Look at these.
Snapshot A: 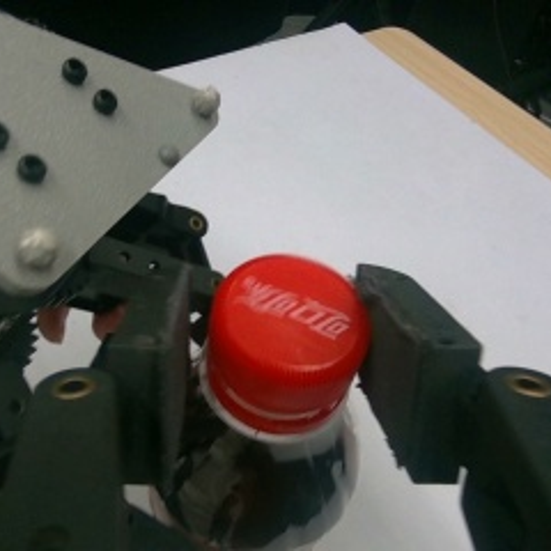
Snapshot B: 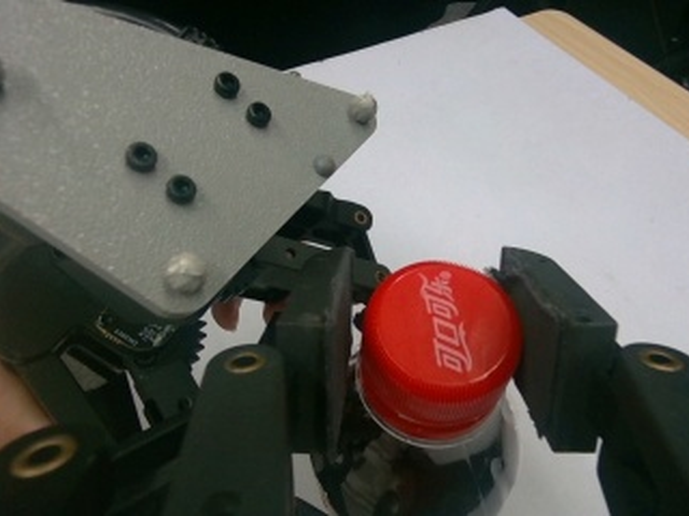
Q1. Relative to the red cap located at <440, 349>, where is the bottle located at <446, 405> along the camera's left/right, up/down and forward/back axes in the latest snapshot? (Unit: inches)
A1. 0.0 in right, 0.4 in down and 0.2 in back

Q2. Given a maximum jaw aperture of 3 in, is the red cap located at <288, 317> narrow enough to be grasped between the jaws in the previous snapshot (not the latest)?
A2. yes

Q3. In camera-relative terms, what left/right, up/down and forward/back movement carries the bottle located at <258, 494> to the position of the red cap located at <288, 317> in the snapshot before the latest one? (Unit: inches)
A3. 0.2 in right, 1.7 in up and 0.5 in back

